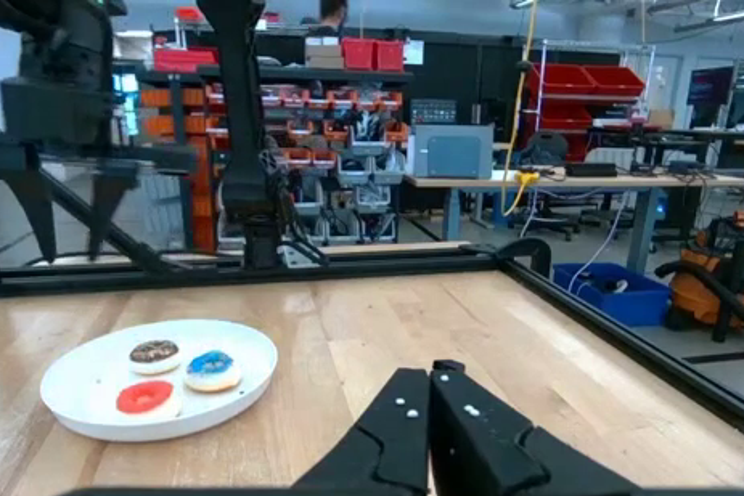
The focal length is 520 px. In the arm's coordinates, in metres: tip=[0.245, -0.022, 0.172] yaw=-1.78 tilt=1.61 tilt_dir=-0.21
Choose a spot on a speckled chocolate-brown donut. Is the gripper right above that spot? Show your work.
Speckled chocolate-brown donut: pixel (156, 350)
Spot straight below the gripper: below the image
Error right in the image ≈ -0.216 m
Error up in the image ≈ 0.347 m
Image right, in the arm's axes = (cos(yaw), sin(yaw)) = (cos(-1.78), sin(-1.78)) = (-0.208, -0.978)
Image up, in the arm's axes = (-sin(yaw), cos(yaw)) = (0.978, -0.208)
Move = error right × image right + error up × image up = -0.216 × (-0.208, -0.978) + 0.347 × (0.978, -0.208) = (0.384, 0.139) m
Target = tip + move = (0.245, -0.022) + (0.384, 0.139) = (0.629, 0.117) m
Distance to move = √(0.384² + 0.139²) = 0.408 m
Lined up (within 0.02 m)? 0.408 ≥ 0.02, so no
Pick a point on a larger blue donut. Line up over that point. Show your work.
Larger blue donut: pixel (214, 361)
Spot straight below the gripper: below the image
Error right in the image ≈ -0.152 m
Error up in the image ≈ 0.317 m
Image right, in the arm's axes = (cos(yaw), sin(yaw)) = (cos(-1.78), sin(-1.78)) = (-0.208, -0.978)
Image up, in the arm's axes = (-sin(yaw), cos(yaw)) = (0.978, -0.208)
Move = error right × image right + error up × image up = -0.152 × (-0.208, -0.978) + 0.317 × (0.978, -0.208) = (0.342, 0.083) m
Target = tip + move = (0.245, -0.022) + (0.342, 0.083) = (0.587, 0.061) m
Distance to move = √(0.342² + 0.083²) = 0.352 m
Lined up before the move (within 0.02 m)? 0.352 ≥ 0.02, so no
